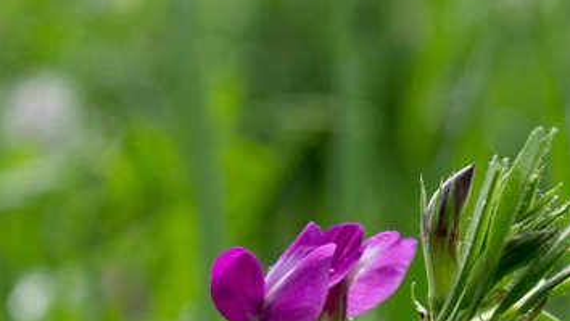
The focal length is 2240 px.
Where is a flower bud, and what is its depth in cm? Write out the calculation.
Position in the image: (445, 234)
Opposite edges: (432, 308), (454, 173)
Span in pixels = √((454 − 432)² + (308 − 173)²) = 137 px
Physical span ≈ 1.2 cm
Depth = focal length × physical span ÷ span in pixels = 2240 × 1.2 ÷ 137 = 19.6 cm
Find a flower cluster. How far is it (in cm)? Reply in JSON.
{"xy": [306, 302], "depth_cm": 18.8}
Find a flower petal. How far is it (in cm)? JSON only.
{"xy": [295, 300], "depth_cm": 18.8}
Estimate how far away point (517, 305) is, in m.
0.19
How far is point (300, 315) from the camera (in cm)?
18.8
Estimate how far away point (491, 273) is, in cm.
18.7
